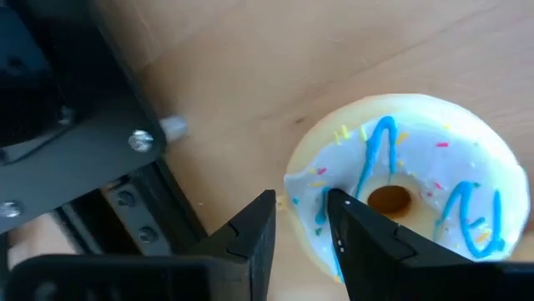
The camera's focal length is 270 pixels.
### Which edge should a side-to-side scan start from, right or left, if the white-iced donut at (409, 196) is meant to come after the frame rail at (75, 159)?
left

### Suppose the frame rail at (75, 159) and a cup placed at the exact middle of the image trade positions. Which way does the cup travel, right or left?
left

### In a horizontally flipped print of this photo, which half, left or right, should you tell a friend to check for the white-iced donut at (409, 196)?
left

